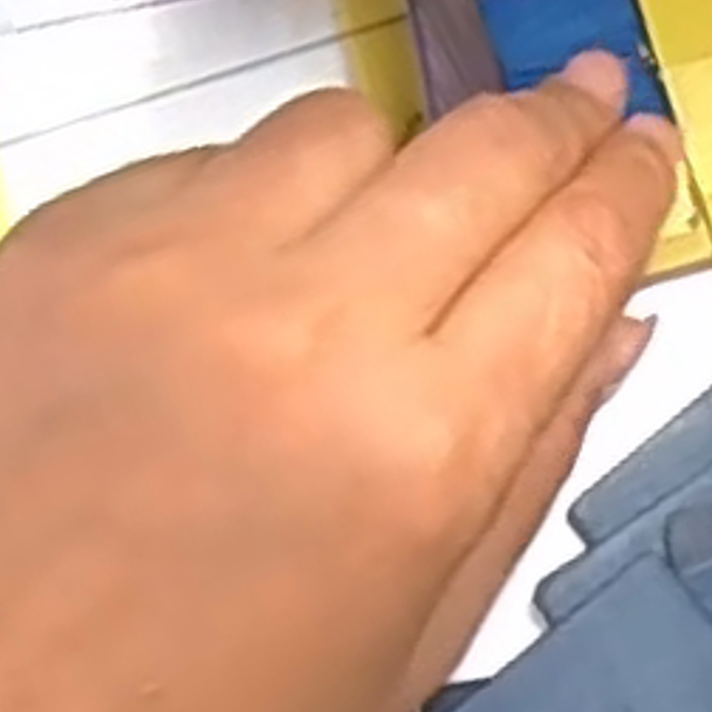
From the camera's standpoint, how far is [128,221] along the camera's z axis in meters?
0.222

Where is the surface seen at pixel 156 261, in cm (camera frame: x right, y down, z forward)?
(-2.3, -1.1, 21.2)

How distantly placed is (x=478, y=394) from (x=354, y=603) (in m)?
0.029

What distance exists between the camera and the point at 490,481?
0.211 metres

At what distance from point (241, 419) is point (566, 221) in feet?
0.177

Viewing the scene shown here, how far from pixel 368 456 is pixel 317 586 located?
1.7 cm

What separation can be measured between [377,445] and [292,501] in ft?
0.038

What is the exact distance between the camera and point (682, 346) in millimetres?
271

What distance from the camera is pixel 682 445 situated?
10.41 inches

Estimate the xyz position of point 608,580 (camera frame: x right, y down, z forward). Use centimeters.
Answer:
(3.8, 3.4, 26.0)

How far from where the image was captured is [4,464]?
211mm

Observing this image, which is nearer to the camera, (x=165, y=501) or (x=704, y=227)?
(x=165, y=501)

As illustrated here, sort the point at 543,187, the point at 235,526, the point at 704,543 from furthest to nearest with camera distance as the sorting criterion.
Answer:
the point at 704,543 → the point at 543,187 → the point at 235,526

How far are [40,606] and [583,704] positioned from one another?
0.086 meters

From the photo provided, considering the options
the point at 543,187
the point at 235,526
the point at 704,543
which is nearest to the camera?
the point at 235,526

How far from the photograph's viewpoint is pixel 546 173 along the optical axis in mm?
233

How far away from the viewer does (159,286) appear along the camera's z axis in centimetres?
20.9

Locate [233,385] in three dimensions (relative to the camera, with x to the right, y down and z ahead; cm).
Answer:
(-1.4, 0.3, 20.5)

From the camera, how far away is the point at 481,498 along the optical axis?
21.1 cm

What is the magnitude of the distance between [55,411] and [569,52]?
112 mm

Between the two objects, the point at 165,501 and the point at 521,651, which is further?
the point at 521,651

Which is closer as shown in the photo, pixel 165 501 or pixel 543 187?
pixel 165 501

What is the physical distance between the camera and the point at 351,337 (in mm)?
209
